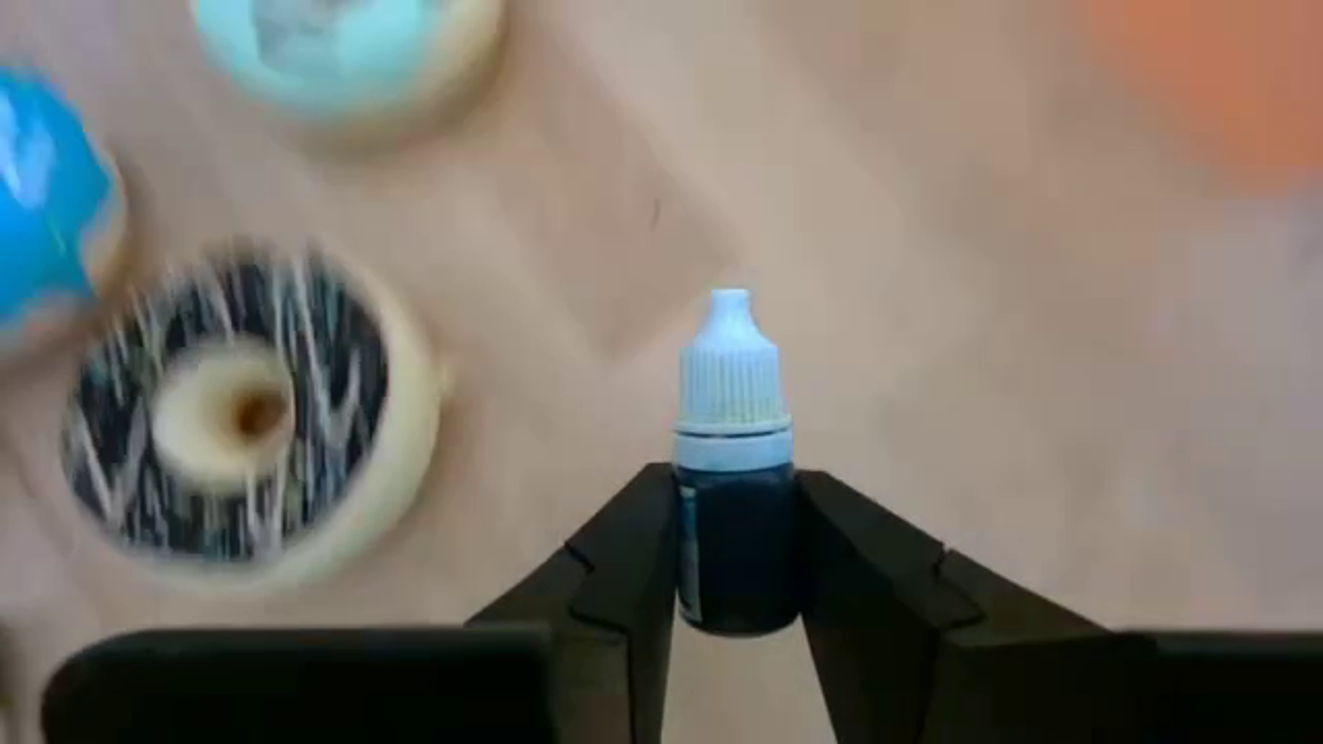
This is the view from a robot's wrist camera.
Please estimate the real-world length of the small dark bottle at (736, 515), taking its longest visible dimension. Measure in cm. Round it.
Roughly 5 centimetres at its longest.
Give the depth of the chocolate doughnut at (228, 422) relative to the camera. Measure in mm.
I'd estimate 156 millimetres.
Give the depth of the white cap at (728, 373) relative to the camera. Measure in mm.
91 millimetres or so.
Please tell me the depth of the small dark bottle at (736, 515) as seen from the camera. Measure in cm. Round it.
It's roughly 9 centimetres from the lens.
